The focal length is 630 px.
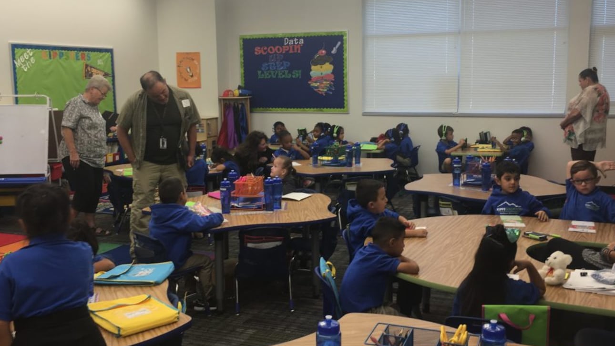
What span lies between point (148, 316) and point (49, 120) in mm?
6616

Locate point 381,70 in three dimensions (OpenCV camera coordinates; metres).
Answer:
(1.25, -1.73, 10.66)

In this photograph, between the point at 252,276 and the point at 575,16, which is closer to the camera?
the point at 252,276

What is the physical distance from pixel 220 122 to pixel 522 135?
5.12 metres

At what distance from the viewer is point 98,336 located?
7.09 feet

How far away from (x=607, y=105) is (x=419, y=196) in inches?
135

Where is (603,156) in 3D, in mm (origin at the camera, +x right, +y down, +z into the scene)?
(4450, -247, 9395)

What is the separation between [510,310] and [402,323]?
42cm

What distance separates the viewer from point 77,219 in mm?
3327

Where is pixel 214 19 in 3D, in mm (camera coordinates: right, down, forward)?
(-1602, -2657, 10949)

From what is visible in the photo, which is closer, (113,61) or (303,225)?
(303,225)

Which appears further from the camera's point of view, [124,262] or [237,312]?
[124,262]

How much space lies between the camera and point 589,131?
299 inches

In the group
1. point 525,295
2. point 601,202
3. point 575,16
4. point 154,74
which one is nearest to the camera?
point 525,295

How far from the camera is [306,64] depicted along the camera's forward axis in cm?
1100

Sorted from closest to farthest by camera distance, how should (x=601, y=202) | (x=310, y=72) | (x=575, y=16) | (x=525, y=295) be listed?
(x=525, y=295)
(x=601, y=202)
(x=575, y=16)
(x=310, y=72)

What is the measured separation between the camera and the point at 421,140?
34.3 feet

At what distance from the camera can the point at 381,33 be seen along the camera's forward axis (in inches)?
415

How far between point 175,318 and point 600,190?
3.21m

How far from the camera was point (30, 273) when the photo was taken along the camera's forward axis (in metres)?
2.05

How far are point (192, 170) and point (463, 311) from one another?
4139 mm

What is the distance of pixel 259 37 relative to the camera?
1125 centimetres

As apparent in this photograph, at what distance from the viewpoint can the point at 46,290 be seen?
2052mm
